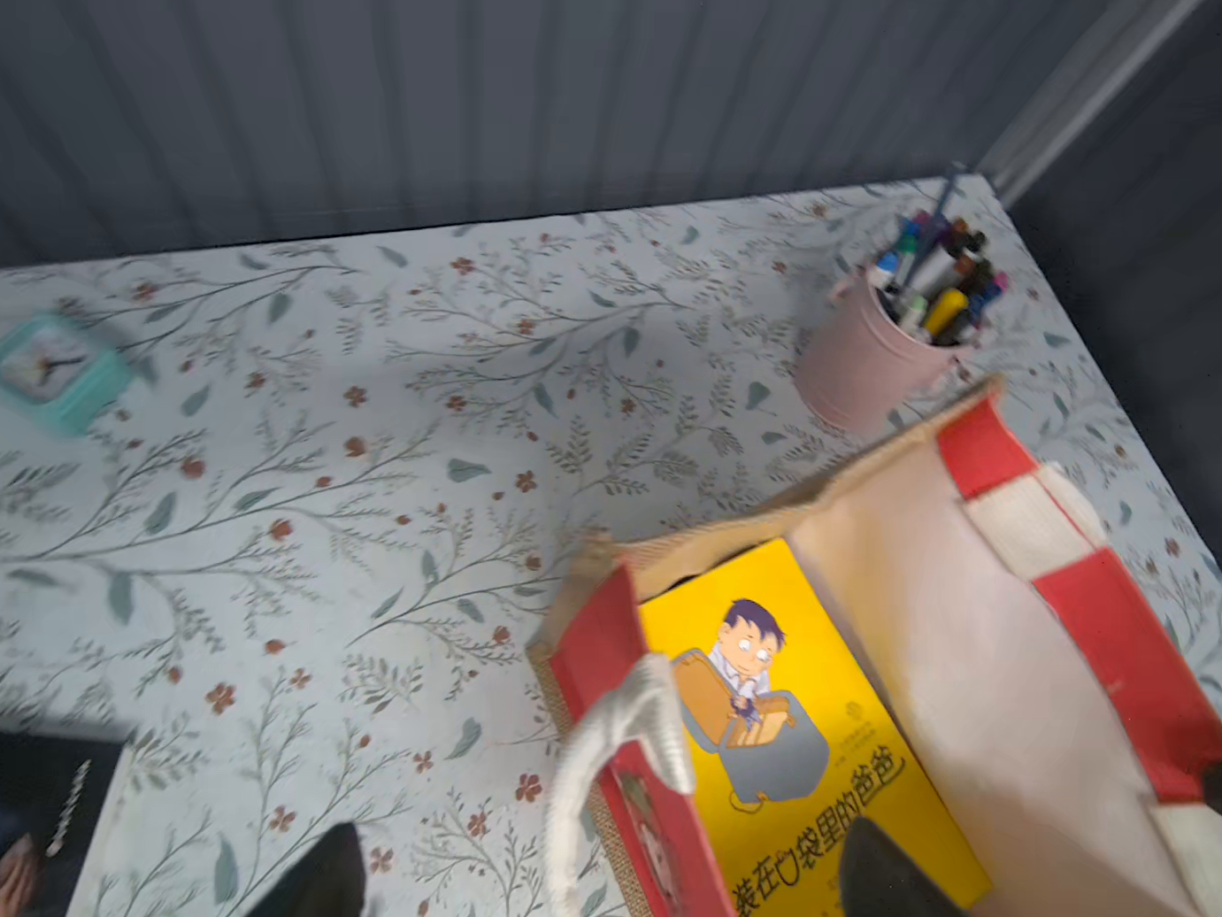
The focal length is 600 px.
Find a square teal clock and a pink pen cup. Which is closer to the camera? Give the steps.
Square teal clock: pixel (51, 367), depth ≈ 38.9 cm
Pink pen cup: pixel (865, 364), depth ≈ 45.7 cm
Compare the depths: 38.9 < 45.7
Closer to the camera: square teal clock
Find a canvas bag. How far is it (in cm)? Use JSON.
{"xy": [978, 592], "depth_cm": 27.6}
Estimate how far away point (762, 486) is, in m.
0.49
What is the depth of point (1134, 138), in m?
0.56
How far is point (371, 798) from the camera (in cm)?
36.3
